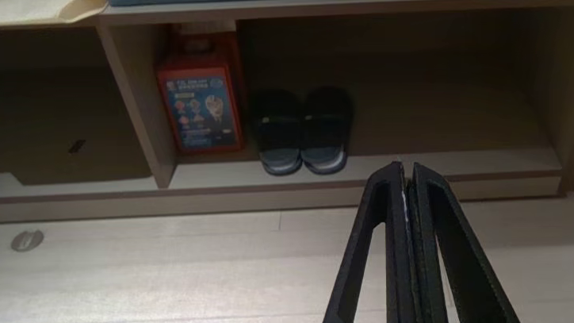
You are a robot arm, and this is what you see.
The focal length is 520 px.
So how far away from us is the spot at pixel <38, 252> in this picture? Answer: 41.6 inches
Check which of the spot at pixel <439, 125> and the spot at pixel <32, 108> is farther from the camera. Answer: the spot at pixel <32, 108>
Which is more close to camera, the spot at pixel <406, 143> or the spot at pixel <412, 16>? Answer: the spot at pixel <406, 143>
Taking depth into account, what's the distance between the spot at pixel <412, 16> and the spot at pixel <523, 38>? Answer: 11.2 inches
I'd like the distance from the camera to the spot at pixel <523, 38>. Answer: 45.3 inches
